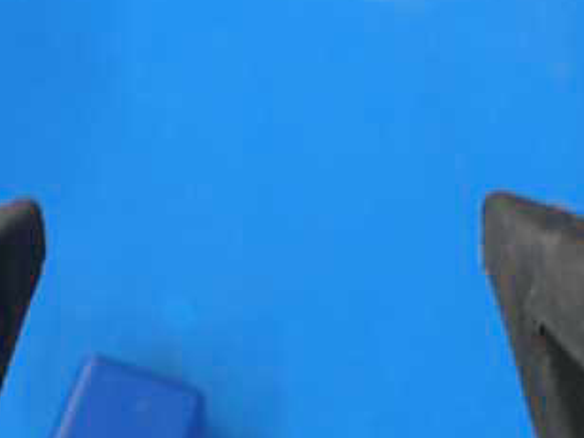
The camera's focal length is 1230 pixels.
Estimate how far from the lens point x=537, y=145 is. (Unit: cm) About 46.4 centimetres.
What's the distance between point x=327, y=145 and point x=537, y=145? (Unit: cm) About 7.9 centimetres.
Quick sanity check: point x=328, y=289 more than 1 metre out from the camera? No.
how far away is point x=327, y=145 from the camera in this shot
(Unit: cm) About 45.7 centimetres.
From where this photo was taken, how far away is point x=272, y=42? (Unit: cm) About 47.2 centimetres.
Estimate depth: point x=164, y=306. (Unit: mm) About 427 millimetres.
